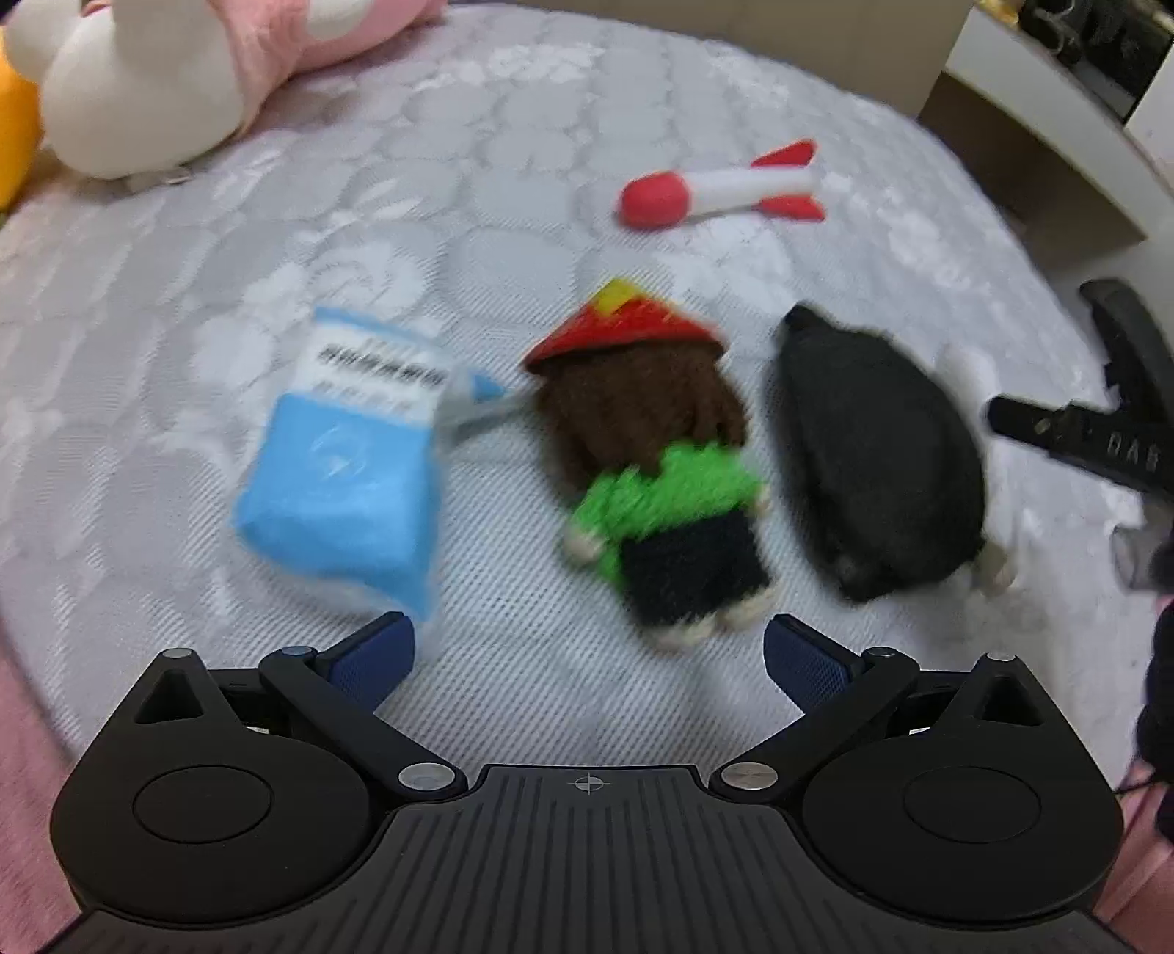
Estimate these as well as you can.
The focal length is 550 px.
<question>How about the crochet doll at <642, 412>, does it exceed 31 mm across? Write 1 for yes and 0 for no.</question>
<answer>1</answer>
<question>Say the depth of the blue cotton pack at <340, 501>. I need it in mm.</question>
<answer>155 mm</answer>
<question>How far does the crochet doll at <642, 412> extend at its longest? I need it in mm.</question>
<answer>131 mm</answer>
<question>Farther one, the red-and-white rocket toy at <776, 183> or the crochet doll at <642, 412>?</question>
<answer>The red-and-white rocket toy</answer>
